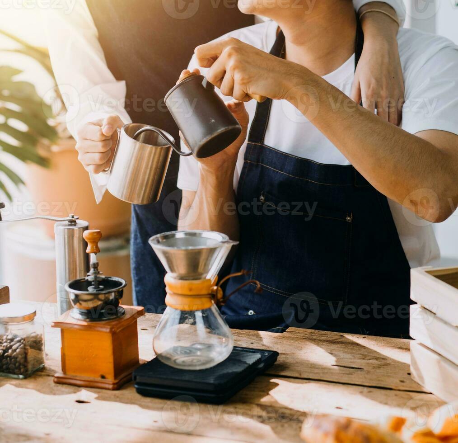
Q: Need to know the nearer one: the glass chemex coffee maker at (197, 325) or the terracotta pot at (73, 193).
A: Looks like the glass chemex coffee maker.
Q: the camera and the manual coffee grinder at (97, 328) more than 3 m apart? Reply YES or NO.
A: NO
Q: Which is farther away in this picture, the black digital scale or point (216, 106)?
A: Point (216, 106), I'd say.
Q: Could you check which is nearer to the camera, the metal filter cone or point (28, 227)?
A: The closer one is the metal filter cone.
